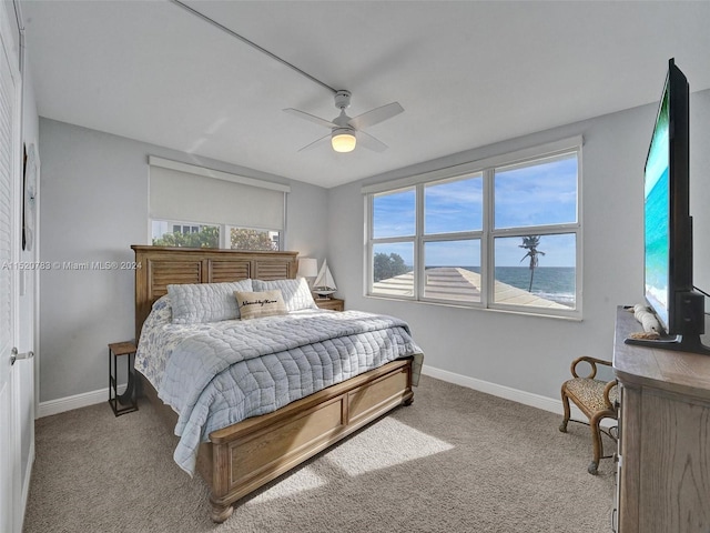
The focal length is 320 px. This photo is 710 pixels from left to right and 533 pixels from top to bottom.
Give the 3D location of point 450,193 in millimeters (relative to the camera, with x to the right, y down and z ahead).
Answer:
(1121, -849, 3762)

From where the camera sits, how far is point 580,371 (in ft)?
9.06

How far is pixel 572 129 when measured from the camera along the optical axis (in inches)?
110

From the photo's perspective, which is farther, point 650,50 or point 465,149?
point 465,149

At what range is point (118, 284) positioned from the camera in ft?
10.3

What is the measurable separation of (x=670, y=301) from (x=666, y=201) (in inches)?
12.6

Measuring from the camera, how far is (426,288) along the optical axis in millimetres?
3963

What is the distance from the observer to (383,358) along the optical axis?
8.79 feet

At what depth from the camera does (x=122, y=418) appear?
2.74 meters

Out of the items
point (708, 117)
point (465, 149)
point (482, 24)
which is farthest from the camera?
point (465, 149)

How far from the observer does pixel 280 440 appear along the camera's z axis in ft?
6.33

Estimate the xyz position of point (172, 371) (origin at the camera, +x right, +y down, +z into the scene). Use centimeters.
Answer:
(-117, 67, 206)

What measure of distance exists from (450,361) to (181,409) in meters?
2.73

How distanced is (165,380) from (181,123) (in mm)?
2165

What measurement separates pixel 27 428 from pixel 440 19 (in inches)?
129

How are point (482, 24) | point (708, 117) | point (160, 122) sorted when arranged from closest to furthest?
point (482, 24), point (708, 117), point (160, 122)

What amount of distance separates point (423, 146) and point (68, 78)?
2.90m

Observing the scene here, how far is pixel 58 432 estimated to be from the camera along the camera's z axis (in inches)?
97.7

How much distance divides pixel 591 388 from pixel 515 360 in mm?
863

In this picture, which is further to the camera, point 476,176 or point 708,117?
point 476,176

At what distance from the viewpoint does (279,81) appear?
7.21 feet

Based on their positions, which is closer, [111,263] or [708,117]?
[708,117]

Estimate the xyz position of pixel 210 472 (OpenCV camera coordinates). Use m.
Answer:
(-0.77, 1.09, 1.71)
